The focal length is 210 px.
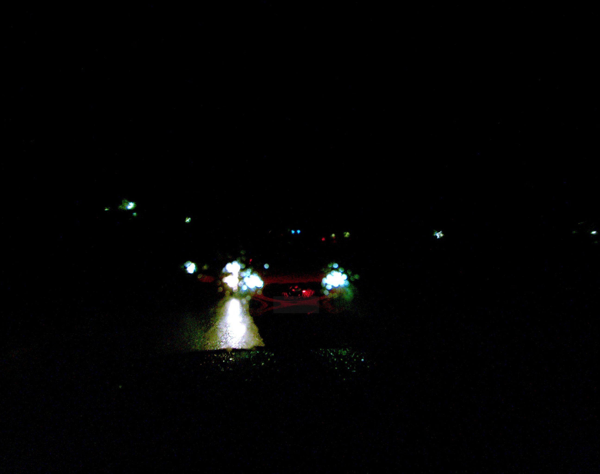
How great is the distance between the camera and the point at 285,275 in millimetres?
3720

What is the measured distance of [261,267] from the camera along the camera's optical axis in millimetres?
4364

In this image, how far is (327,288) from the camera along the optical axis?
3.36 metres

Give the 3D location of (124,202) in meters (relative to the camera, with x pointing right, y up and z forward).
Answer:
(-49.63, 10.27, 59.22)

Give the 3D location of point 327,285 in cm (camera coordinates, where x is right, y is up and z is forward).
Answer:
(44, -76, 348)

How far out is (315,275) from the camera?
3770 millimetres

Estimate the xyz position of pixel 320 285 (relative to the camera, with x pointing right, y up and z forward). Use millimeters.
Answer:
(319, -747, 3404)

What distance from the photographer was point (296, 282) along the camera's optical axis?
3471 millimetres

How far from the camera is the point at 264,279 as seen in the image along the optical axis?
3.69 m

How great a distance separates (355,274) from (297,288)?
6177mm

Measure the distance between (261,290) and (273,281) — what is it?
269 mm

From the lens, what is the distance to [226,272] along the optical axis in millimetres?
5867

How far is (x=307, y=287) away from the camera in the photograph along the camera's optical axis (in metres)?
3.35

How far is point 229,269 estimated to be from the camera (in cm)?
593

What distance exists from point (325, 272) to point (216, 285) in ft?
10.8
